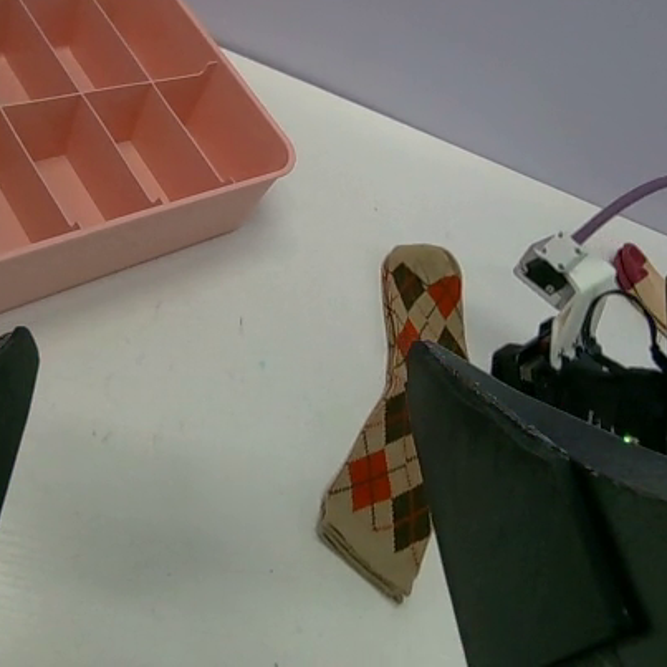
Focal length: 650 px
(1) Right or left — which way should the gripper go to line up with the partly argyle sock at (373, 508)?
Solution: right
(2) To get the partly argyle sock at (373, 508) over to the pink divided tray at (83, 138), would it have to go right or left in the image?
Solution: left
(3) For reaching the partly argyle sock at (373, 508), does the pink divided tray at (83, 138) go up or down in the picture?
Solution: down
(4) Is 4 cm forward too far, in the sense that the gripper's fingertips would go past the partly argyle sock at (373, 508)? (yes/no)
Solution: no
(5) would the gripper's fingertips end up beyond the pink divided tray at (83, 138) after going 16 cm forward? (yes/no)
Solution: no
